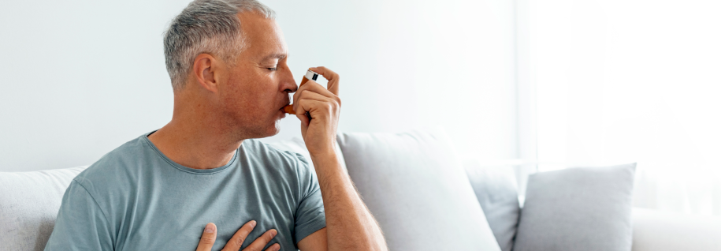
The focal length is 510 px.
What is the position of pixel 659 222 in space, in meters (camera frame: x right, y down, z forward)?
(1.00, 0.32, 1.70)

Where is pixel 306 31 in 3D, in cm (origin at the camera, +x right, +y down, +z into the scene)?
(-20, -34, 184)

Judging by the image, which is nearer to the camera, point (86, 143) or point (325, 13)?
point (86, 143)

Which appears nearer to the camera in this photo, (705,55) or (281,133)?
(281,133)

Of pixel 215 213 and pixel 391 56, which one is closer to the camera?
pixel 215 213

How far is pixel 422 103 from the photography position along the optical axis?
236 centimetres

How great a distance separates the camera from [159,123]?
57.8 inches

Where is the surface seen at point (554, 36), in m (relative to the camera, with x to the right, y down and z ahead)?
(1.04, -0.48, 2.75)

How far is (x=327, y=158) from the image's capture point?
3.56ft

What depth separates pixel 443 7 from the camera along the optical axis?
248 cm

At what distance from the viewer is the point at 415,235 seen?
1452mm

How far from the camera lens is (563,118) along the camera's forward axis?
2729 millimetres

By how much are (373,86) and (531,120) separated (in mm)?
1182

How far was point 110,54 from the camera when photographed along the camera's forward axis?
1343mm

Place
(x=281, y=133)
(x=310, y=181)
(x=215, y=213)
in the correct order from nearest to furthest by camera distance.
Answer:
(x=215, y=213) → (x=310, y=181) → (x=281, y=133)

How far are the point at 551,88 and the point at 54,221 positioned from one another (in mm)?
2473

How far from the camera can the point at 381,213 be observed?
1.47 meters

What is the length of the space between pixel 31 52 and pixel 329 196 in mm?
793

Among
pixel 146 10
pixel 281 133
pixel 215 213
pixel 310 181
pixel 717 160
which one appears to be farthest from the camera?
pixel 717 160

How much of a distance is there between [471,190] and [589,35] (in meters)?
1.31

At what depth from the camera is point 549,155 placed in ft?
9.20

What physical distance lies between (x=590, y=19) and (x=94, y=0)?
222 cm

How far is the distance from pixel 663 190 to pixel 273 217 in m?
1.91
